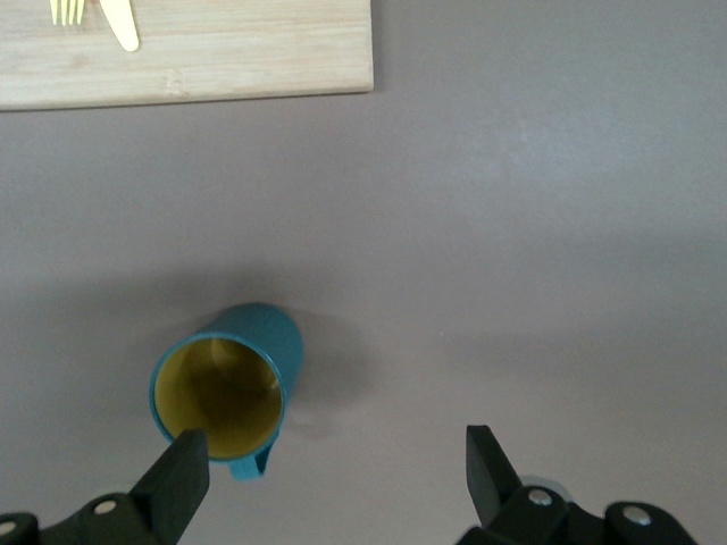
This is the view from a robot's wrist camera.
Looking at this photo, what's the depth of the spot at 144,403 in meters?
0.356 m.
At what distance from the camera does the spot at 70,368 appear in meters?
0.352 m.
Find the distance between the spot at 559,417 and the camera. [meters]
0.357 m.
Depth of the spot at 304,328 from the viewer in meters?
0.347 m.
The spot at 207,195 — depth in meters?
0.332 m.
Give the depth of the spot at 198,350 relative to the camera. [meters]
0.326 m.
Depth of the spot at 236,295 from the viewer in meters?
0.343 m.
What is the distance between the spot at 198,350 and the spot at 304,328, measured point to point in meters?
0.081 m.
